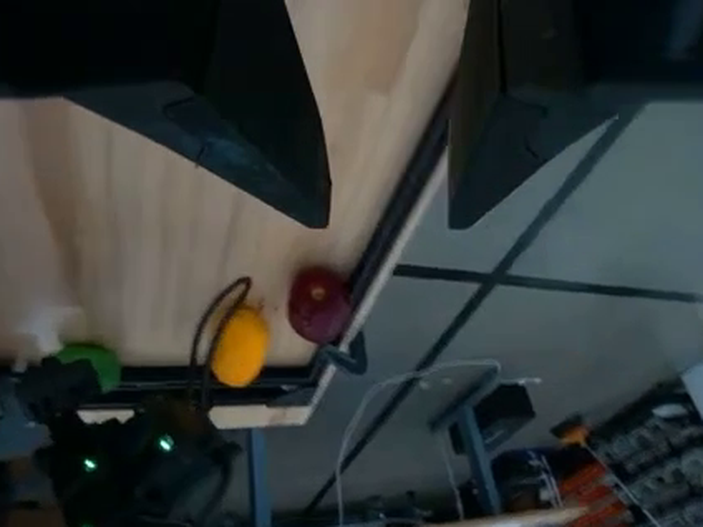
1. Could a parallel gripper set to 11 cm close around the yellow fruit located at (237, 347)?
yep
